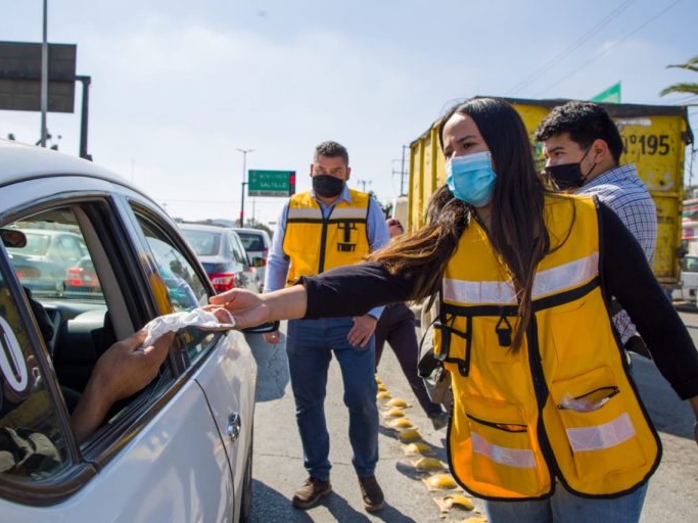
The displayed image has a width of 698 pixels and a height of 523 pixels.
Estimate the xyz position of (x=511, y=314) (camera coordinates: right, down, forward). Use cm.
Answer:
(45, 15, 165)

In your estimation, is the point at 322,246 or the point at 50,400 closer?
the point at 50,400

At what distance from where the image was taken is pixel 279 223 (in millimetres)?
3856

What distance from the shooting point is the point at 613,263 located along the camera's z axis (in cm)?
168

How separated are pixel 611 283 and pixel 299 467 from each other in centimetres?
298

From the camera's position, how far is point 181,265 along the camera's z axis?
99.3 inches

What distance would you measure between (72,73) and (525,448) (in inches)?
811

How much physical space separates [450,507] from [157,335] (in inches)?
101

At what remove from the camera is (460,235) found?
72.2 inches

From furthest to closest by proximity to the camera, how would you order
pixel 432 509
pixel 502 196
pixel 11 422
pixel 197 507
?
pixel 432 509 > pixel 502 196 > pixel 197 507 > pixel 11 422

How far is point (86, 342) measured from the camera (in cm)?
232

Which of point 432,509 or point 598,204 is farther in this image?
point 432,509

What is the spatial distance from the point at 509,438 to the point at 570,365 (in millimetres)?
274

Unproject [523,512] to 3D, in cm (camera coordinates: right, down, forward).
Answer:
(53, 76, 180)

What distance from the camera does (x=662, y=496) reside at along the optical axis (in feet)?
12.4

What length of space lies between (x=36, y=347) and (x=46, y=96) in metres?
20.1

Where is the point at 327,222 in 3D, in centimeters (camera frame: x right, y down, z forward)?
(-13, -25, 367)

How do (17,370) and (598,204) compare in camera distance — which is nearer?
(17,370)

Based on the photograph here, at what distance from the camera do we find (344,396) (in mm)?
3528

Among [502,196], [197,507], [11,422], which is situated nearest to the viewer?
[11,422]

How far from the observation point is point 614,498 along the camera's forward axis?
1627mm

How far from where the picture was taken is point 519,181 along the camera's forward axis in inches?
70.5

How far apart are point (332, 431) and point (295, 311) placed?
10.9ft
